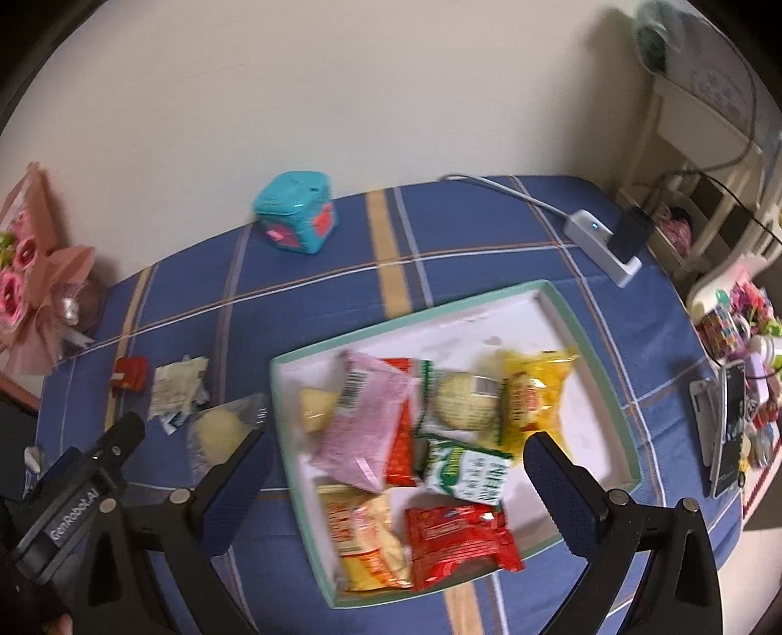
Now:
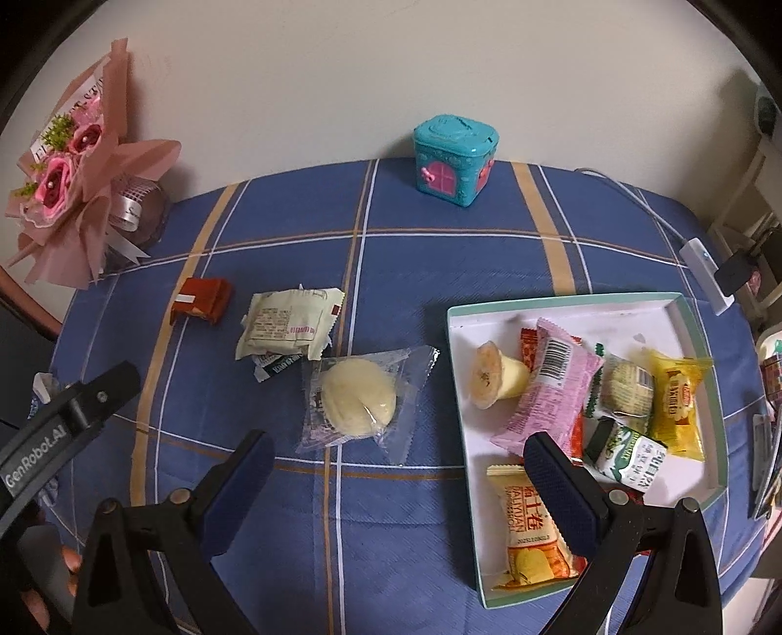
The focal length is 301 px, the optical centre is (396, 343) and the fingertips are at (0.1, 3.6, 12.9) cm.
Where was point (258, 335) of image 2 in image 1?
[156, 401]
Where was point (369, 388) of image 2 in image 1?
[224, 432]
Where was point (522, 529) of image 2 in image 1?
[340, 540]
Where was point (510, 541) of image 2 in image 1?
[337, 551]
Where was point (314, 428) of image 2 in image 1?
[200, 465]
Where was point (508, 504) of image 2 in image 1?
[328, 518]
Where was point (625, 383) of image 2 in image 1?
[454, 396]
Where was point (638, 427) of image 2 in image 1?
[480, 438]
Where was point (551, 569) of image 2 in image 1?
[374, 577]
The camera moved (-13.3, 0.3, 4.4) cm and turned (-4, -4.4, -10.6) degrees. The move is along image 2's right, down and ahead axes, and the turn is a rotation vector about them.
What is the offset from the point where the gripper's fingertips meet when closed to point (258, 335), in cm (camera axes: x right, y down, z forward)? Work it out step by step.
Same point in image 1: (156, 401)
Lens distortion: too large to triangulate
Estimated depth ≈ 21.7 cm
Right of the camera ≈ -10.7 cm
Down from the camera ≈ -0.6 cm
From the fingertips = (right, down, depth) - fingertips = (-10.7, -0.6, 21.7) - (0.1, 3.6, 12.9) = (-10.8, -4.2, 8.8) cm
Between the fingers? no
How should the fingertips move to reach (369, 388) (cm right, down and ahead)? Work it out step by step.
Same point in image 1: (224, 432)
Lens distortion: too large to triangulate
Estimated depth ≈ 20.0 cm
Right of the camera = (x - centre x) × depth / focal length = (369 - 396) × 20.0 / 301 = -1.8 cm
Down from the camera = (y - centre y) × depth / focal length = (388 - 343) × 20.0 / 301 = 3.0 cm
From the fingertips = (right, down, depth) - fingertips = (-1.8, 3.0, 20.0) - (0.1, 3.6, 12.9) = (-1.9, -0.6, 7.1) cm
Between the fingers? no
